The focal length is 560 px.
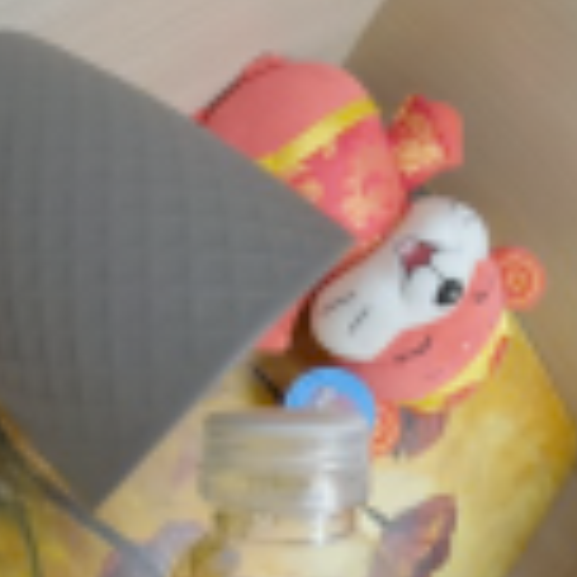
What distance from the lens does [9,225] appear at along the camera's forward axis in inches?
3.60

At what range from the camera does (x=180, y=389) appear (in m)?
0.083

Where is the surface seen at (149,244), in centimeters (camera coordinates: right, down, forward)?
(-2.2, -0.8, 8.9)

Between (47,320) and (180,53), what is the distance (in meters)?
0.162

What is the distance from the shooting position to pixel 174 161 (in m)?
0.099

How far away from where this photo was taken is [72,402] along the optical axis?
0.289 ft

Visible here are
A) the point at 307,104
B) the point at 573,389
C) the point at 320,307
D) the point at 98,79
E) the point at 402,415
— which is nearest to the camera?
the point at 98,79

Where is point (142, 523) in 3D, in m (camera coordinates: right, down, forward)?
(-0.083, 0.129, 0.285)

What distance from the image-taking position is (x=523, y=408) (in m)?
0.439

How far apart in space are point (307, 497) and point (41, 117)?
0.300ft

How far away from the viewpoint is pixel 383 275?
0.269 m

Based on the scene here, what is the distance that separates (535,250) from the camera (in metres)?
0.388

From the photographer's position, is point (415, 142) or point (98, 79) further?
point (415, 142)

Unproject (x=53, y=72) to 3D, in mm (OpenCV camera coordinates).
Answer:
(-49, -51, 107)

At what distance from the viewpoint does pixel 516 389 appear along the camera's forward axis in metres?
0.438

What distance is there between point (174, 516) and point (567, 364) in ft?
1.133

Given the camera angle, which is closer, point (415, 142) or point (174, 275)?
point (174, 275)

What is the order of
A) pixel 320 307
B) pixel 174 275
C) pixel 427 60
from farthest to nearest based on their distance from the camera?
pixel 427 60 > pixel 320 307 > pixel 174 275

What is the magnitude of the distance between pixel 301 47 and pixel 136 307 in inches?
10.87

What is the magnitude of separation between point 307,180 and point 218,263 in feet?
0.591

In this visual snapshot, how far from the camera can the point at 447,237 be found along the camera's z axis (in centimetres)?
27.2

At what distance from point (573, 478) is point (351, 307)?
1.284 feet

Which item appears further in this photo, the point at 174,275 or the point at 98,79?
the point at 98,79
